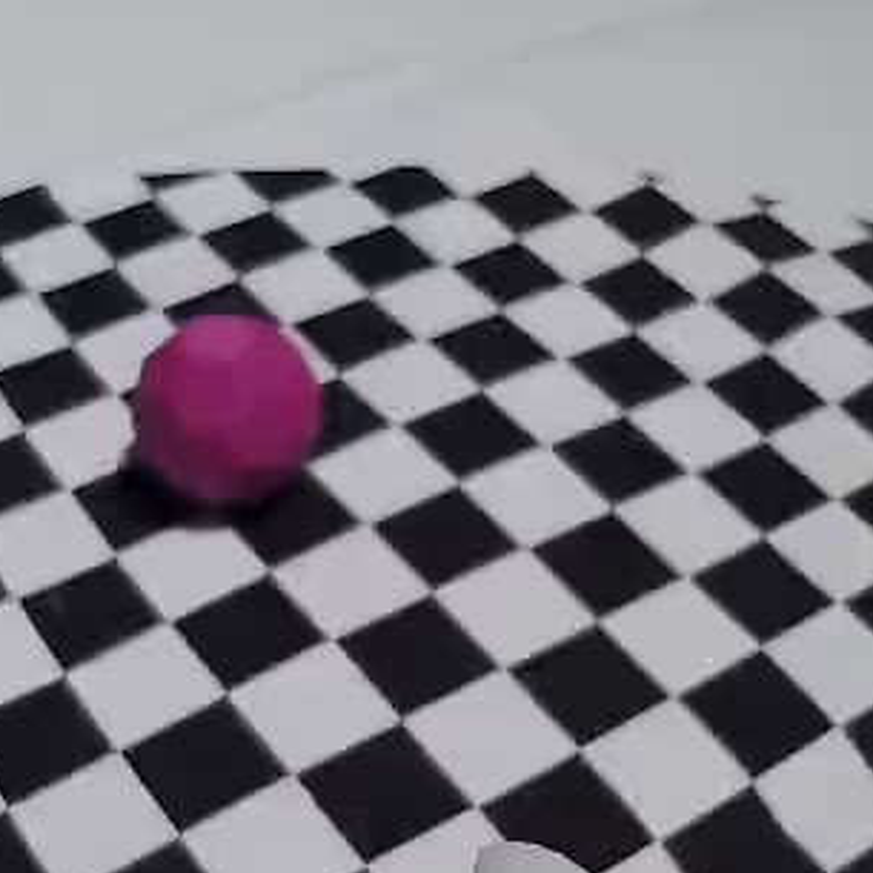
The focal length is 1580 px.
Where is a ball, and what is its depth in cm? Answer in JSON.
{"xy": [227, 405], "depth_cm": 26.3}
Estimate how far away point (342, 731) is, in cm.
24.8
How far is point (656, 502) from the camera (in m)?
0.285
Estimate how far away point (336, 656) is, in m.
0.259
